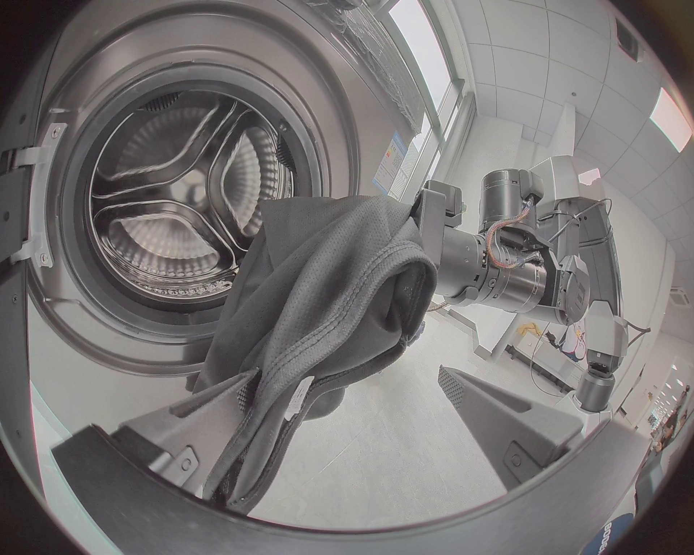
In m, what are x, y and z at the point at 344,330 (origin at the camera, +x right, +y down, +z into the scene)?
(-0.001, 0.021, 0.072)

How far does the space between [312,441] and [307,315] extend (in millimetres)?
519

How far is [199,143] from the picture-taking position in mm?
279

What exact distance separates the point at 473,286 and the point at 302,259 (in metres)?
0.12

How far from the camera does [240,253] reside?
497 millimetres

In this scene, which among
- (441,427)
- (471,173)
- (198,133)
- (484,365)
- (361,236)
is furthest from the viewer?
(471,173)

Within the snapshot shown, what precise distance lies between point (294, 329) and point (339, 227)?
0.05m

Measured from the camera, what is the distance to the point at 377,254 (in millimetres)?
78

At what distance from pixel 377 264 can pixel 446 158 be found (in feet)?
8.32

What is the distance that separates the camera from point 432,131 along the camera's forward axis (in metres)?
1.64

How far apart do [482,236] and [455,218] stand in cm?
2.7

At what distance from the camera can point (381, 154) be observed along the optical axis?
288 millimetres

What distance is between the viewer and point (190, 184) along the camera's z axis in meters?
0.31

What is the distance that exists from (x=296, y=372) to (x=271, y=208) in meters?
0.11

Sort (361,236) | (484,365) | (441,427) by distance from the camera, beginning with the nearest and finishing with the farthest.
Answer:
(361,236), (441,427), (484,365)

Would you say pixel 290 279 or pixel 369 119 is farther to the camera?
pixel 369 119

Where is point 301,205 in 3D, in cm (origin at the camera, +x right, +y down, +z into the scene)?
(-3.2, -5.2, 12.9)

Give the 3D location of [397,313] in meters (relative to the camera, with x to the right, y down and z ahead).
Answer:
(0.026, 0.019, 0.092)

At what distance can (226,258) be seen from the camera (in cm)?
47.0

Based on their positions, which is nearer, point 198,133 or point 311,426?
point 198,133

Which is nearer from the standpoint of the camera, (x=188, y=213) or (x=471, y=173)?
(x=188, y=213)

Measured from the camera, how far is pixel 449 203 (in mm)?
138

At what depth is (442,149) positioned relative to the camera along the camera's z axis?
1.83 meters
